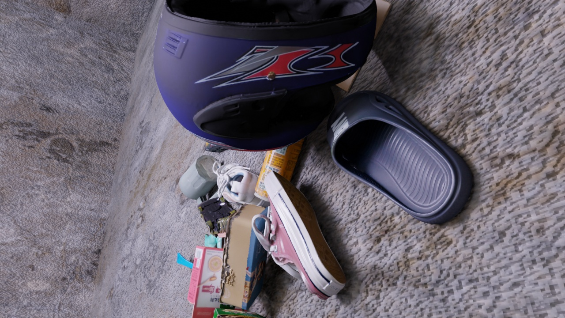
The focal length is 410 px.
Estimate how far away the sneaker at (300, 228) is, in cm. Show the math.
Edge pixels: (265, 178), (336, 294)
Real size across the view ≈ 21.0 cm
Size in pixels = √((336 − 265)² + (294 − 178)²) = 136 px
Depth = focal length × real size ÷ size in pixels = 410 × 21.0 ÷ 136 = 63.3 cm
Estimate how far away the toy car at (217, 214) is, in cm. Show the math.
Edge pixels: (207, 199), (224, 232)
Real size across the view ≈ 8.6 cm
Size in pixels = √((224 − 207)² + (232 − 199)²) = 37 px
Depth = focal length × real size ÷ size in pixels = 410 × 8.6 ÷ 37 = 95.3 cm
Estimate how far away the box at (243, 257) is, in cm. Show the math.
Edge pixels: (249, 205), (241, 309)
Real size across the view ≈ 18.0 cm
Size in pixels = √((249 − 241)² + (309 − 205)²) = 104 px
Depth = focal length × real size ÷ size in pixels = 410 × 18.0 ÷ 104 = 71.0 cm
